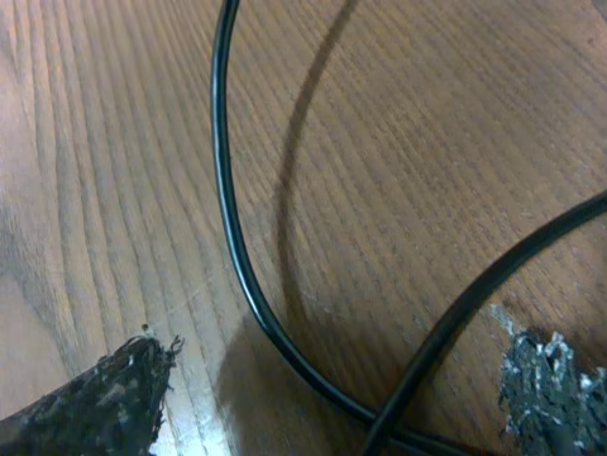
I want to know how far point [96, 407] is from point [27, 67]. Give it in mm. A rough figure will do.
178
Does point [299, 432] fall at a range of less than 40 millimetres from the camera?
No.
Work out how far point [27, 67] is from the camera's viewpoint. Give it in mm. A rough figure will do.
188
Which is nearest the camera out of point [436, 107] and point [526, 321]?
point [526, 321]
